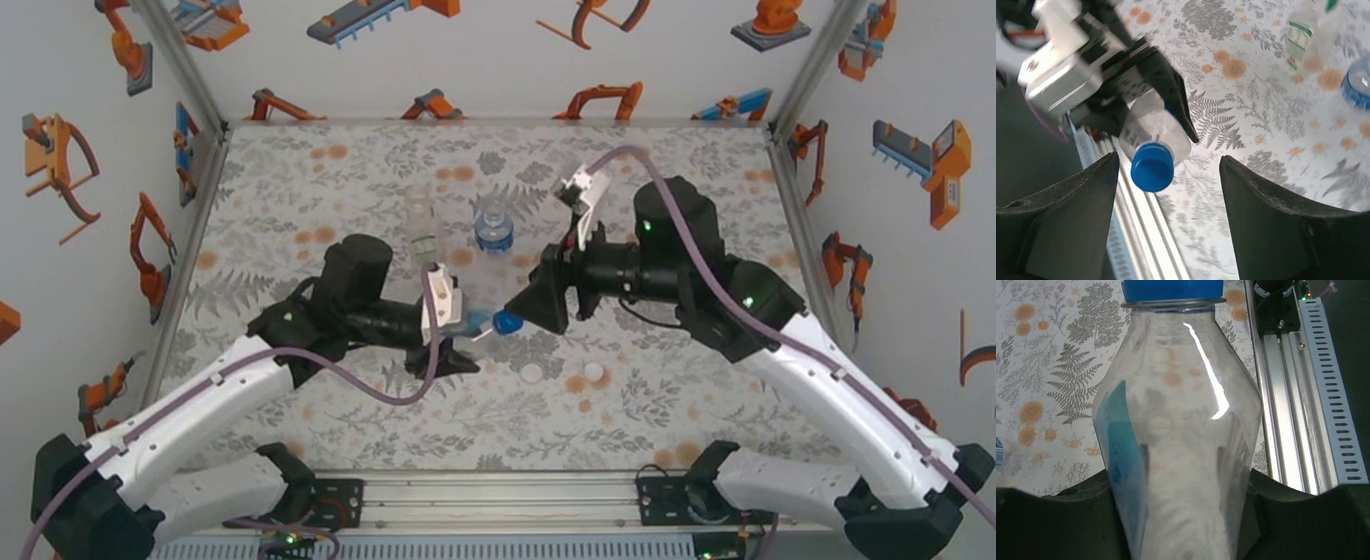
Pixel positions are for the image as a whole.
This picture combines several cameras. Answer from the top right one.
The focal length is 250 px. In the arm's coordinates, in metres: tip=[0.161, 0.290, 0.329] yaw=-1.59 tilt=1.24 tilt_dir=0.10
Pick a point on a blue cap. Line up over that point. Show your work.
Blue cap: pixel (1152, 167)
Going straight down, the gripper lands at: (1233, 197)
Offset right in the image ≈ -0.017 m
Offset up in the image ≈ -0.001 m
Image right, in the arm's axes = (cos(yaw), sin(yaw)) = (cos(-1.59), sin(-1.59)) = (-0.019, -1.000)
Image up, in the arm's axes = (-sin(yaw), cos(yaw)) = (1.000, -0.019)
Move = offset right × image right + offset up × image up = -0.017 × (-0.019, -1.000) + (-0.001) × (1.000, -0.019) = (-0.001, 0.017) m
Target = tip + move = (0.161, 0.290) + (-0.001, 0.017) = (0.160, 0.307) m
Distance to move = √((-0.001)² + 0.017²) = 0.017 m
Lined up before the move (within 0.02 m)? 0.017 < 0.02, so yes
